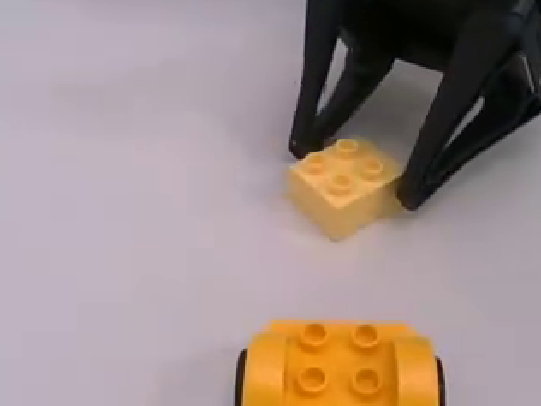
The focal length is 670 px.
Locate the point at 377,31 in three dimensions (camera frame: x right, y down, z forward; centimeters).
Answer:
(4.9, -7.8, 30.4)

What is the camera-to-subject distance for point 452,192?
0.289 metres

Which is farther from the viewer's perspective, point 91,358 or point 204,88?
point 204,88

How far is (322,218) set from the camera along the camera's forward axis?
0.888 feet

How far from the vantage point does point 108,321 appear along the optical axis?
0.245 meters

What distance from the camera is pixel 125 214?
28.5 cm

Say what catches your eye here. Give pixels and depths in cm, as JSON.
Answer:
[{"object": "wheeled chassis", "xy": [339, 382], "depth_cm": 19.8}]

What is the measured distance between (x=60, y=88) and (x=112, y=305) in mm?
154

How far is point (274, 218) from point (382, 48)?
98 mm

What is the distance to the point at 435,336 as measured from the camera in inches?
9.24

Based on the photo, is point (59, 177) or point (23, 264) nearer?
point (23, 264)

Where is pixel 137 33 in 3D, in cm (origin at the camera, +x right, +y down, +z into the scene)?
(-7.8, -10.0, 39.7)

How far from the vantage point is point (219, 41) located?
0.387 metres

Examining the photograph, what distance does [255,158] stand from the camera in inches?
12.21

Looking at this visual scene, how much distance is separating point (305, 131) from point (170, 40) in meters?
0.136

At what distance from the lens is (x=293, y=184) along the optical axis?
0.280 m

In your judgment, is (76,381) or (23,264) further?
(23,264)

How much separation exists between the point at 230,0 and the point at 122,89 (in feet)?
0.366
